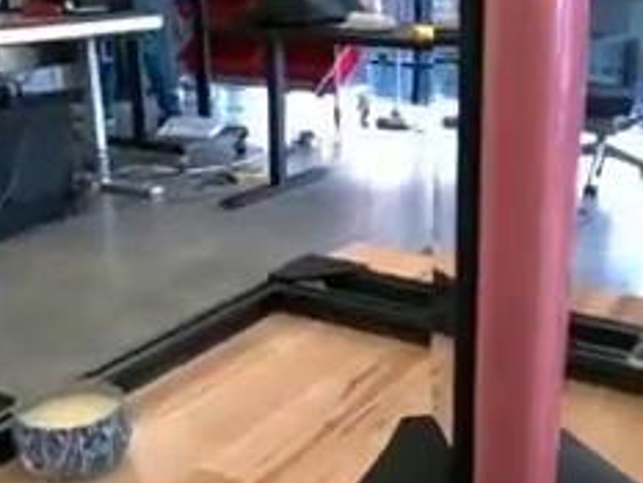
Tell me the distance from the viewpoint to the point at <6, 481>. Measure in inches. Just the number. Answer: 19.5
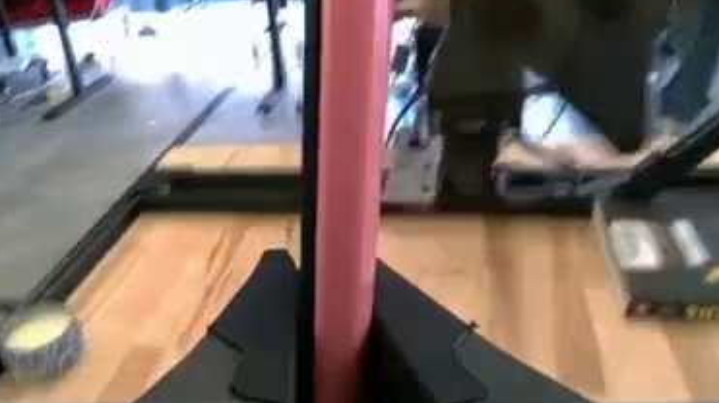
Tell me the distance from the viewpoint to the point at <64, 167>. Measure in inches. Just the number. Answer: 118.9
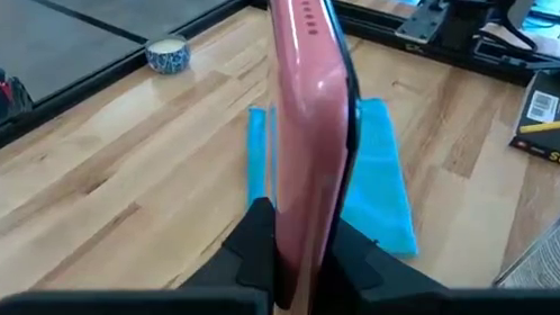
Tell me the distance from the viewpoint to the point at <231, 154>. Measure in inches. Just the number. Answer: 15.9
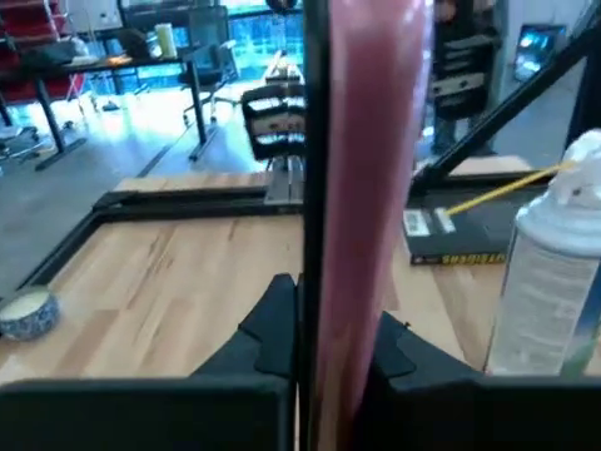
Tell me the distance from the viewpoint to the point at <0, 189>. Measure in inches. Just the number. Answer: 124.9
